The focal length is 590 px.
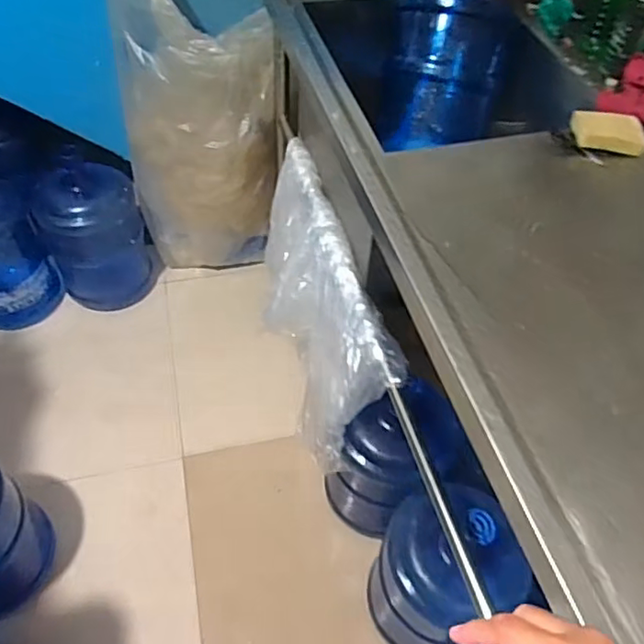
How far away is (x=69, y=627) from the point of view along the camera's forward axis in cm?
129.2

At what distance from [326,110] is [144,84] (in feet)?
2.04

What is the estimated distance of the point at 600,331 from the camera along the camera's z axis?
0.72m

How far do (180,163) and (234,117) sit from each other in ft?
0.63

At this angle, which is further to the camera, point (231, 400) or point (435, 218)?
point (231, 400)

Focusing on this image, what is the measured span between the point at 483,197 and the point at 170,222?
103.0 cm

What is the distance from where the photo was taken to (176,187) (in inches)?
60.81

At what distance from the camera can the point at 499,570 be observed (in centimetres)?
91.3

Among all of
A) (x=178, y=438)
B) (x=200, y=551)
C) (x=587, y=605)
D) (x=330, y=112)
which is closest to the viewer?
(x=587, y=605)

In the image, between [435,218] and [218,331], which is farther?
[218,331]

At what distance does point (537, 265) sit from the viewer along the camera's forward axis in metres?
0.80

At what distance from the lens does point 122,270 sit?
1705 millimetres

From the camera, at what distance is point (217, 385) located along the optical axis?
168.7 centimetres

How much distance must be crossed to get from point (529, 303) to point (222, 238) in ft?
3.74

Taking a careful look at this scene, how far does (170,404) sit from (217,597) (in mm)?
507

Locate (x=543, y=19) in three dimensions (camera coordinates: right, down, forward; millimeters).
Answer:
(452, -617, 1189)

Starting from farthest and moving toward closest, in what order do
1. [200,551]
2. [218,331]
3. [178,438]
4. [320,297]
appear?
[218,331] > [178,438] > [200,551] > [320,297]

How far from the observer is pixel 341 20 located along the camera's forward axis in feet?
4.24

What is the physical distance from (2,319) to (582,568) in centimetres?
163.9

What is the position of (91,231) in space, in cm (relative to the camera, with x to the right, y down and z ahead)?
(-62.8, -24.5, 159.9)

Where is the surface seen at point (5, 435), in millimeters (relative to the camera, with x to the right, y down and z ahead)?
(-834, 300, 1557)

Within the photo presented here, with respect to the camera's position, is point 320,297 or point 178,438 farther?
point 178,438

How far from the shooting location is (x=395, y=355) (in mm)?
1041
